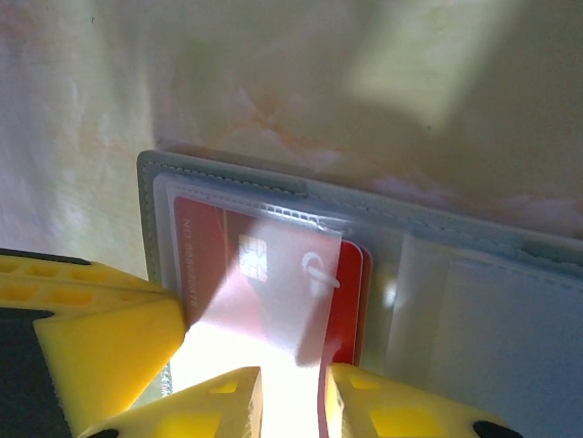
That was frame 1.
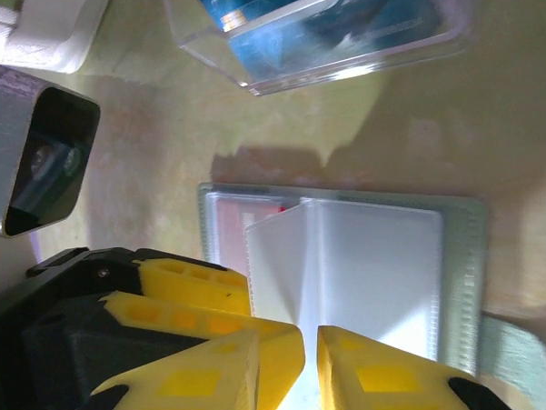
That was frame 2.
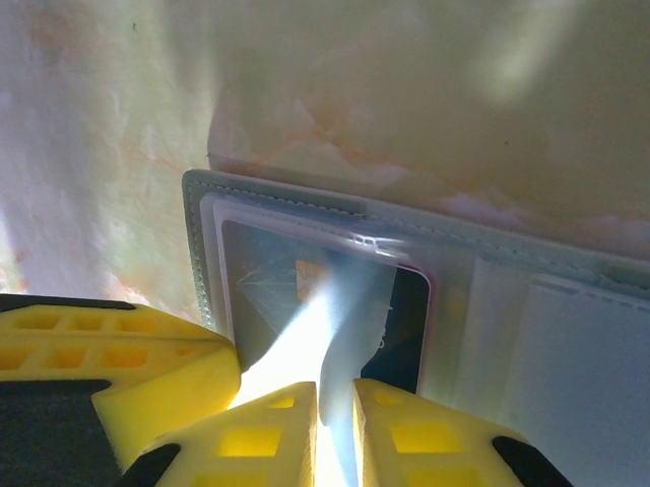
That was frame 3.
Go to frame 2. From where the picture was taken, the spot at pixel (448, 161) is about 0.124 metres away.
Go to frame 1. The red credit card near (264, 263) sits 0.094 metres from the camera.
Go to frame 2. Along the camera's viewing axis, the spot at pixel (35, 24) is 0.269 metres out.
